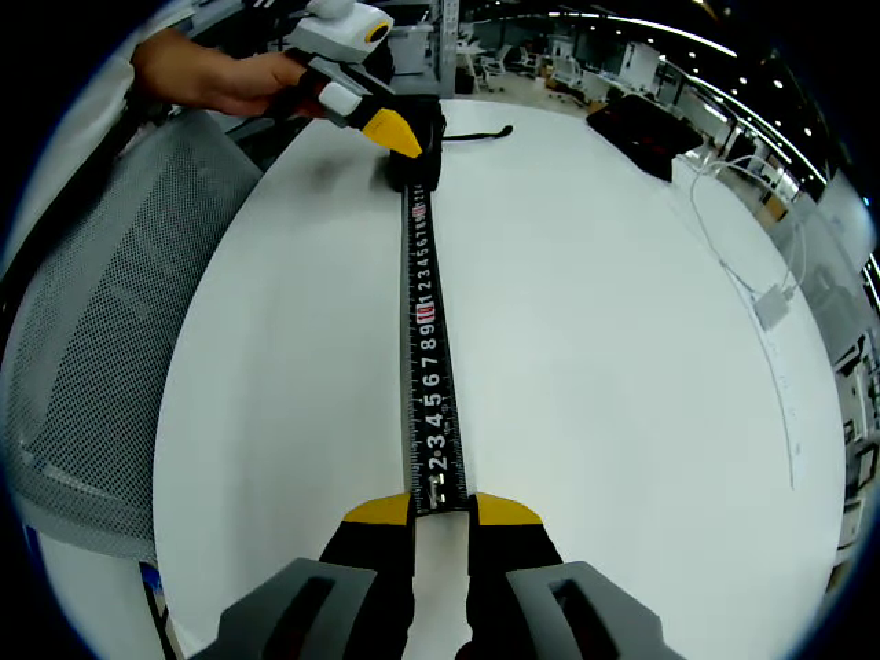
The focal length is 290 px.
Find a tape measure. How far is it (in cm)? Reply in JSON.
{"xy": [437, 487], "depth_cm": 11.0}
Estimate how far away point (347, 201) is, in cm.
22.7
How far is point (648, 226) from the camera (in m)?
0.240
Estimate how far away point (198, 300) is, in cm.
17.6
